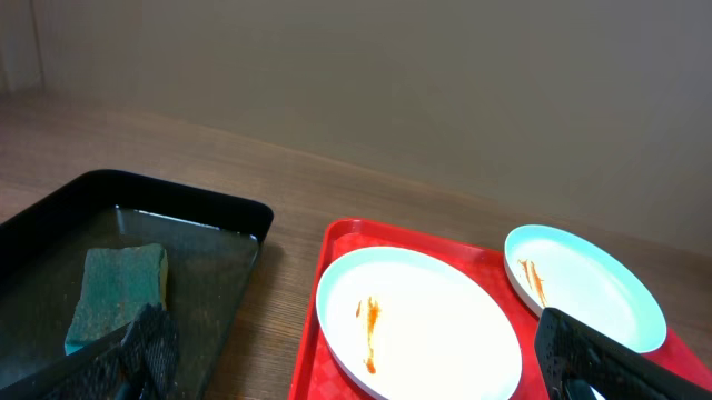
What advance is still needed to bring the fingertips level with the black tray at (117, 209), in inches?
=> 10 inches
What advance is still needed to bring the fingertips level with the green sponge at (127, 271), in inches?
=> 6 inches
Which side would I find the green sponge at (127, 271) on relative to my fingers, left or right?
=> left
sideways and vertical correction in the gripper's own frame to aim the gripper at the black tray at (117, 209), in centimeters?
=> 25 centimeters to the left and 10 centimeters down
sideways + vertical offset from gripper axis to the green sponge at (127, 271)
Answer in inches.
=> 7 inches to the left and 4 inches down
